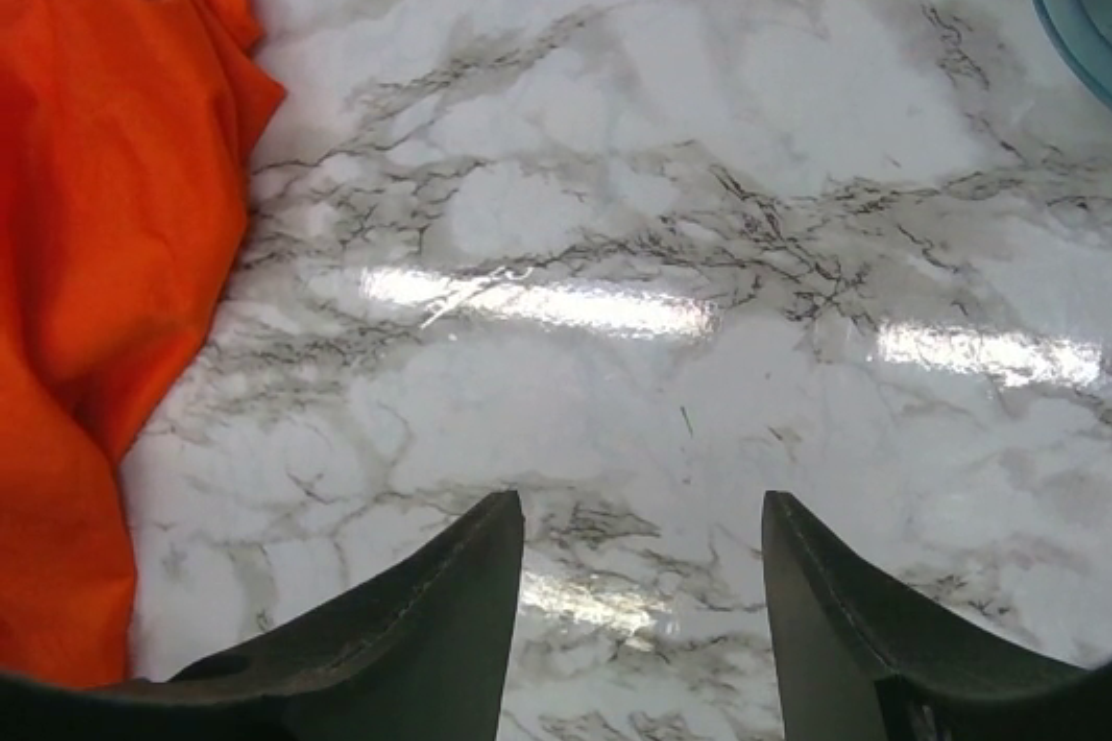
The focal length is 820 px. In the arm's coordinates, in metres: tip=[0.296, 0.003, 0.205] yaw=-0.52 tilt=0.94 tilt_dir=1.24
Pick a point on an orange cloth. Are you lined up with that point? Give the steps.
Orange cloth: pixel (136, 105)
Spot straight below the gripper: (773, 471)
Offset right in the image: about -0.278 m
Offset up in the image: about 0.165 m
Image right, in the arm's axes = (cos(yaw), sin(yaw)) = (cos(-0.52), sin(-0.52)) = (0.868, -0.497)
Image up, in the arm's axes = (-sin(yaw), cos(yaw)) = (0.497, 0.868)
Move = offset right * image right + offset up * image up = -0.278 * (0.868, -0.497) + 0.165 * (0.497, 0.868) = (-0.159, 0.281) m
Target = tip + move = (0.296, 0.003) + (-0.159, 0.281) = (0.137, 0.284) m
Length of the move = sqrt((-0.159)^2 + 0.281^2) = 0.323 m
Lined up (within 0.02 m)? 0.323 >= 0.02, so no
